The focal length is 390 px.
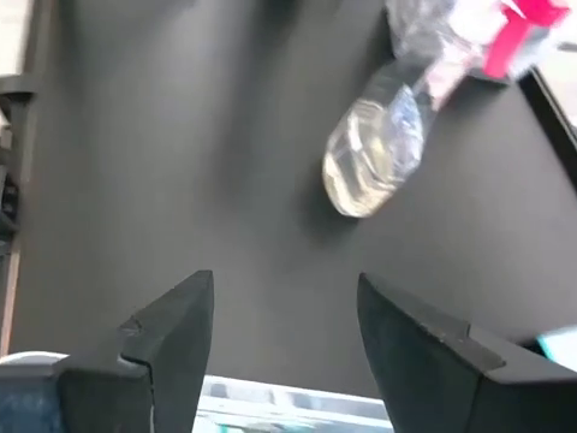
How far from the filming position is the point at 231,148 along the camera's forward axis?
448mm

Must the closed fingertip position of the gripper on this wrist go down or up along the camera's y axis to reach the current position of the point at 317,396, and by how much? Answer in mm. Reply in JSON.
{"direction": "down", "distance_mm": 81}

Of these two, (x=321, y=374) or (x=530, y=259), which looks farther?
(x=530, y=259)

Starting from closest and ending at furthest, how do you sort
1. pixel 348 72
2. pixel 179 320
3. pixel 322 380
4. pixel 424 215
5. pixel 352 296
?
pixel 179 320 < pixel 322 380 < pixel 352 296 < pixel 424 215 < pixel 348 72

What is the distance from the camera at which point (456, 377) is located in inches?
2.62

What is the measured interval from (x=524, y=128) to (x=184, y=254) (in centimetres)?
54.8

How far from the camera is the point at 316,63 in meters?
0.56

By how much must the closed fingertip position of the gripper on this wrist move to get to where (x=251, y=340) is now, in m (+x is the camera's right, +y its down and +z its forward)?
(-0.035, 0.097, 0.249)

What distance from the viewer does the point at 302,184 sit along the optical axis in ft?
1.49

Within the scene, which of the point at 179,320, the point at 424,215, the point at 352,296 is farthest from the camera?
the point at 424,215

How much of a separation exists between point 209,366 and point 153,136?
9.95 inches

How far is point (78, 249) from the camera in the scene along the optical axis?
0.35 meters

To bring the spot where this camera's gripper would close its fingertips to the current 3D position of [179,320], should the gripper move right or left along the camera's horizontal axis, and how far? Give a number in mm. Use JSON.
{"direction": "left", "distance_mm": 21}

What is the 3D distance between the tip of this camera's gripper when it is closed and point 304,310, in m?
0.29

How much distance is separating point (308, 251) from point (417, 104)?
178 millimetres

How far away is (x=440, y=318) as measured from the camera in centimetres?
8.0

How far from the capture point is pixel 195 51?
501 mm

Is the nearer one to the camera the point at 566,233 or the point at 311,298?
the point at 311,298

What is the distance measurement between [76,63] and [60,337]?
1.047ft

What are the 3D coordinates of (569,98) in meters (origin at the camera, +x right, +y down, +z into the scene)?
(1.549, -0.657, 2.291)

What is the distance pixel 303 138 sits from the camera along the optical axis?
48.6 cm

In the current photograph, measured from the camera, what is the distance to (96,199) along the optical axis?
0.37 metres

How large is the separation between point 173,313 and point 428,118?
34.5 cm

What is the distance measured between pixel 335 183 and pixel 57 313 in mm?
302

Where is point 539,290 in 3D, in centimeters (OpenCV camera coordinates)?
(29.6, 8.8, 48.5)

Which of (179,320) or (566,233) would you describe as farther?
(566,233)

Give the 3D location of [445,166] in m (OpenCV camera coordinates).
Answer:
(0.206, -0.066, 0.534)
